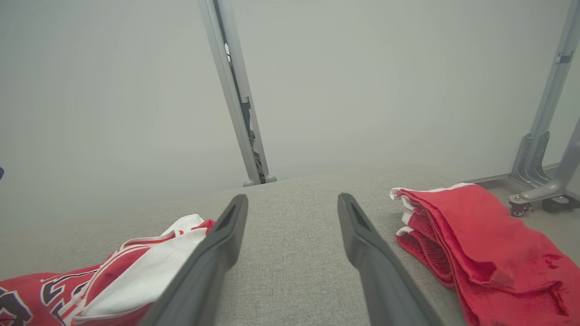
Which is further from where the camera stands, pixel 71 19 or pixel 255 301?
pixel 71 19

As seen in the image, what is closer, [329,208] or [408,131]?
[329,208]

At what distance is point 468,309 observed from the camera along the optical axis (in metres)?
0.167

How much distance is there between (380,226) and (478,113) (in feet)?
2.311

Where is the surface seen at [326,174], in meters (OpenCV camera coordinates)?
(0.074, -0.012, 0.457)

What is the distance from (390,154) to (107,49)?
866 millimetres

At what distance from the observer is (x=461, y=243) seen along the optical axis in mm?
180

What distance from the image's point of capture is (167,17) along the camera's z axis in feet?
1.743

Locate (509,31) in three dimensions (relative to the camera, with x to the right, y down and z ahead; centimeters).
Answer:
(62.7, -42.6, 59.8)

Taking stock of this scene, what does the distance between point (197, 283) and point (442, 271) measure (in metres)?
0.230

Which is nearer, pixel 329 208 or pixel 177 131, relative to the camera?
pixel 329 208

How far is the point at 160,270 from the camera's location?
0.176 m

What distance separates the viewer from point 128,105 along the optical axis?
0.611 metres

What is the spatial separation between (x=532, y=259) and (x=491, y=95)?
742 millimetres

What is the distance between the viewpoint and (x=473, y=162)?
2.609 ft

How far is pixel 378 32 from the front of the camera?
586 mm

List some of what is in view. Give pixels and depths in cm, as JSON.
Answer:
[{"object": "garment", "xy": [136, 266], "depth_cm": 17.1}]

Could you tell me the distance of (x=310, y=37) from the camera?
582mm
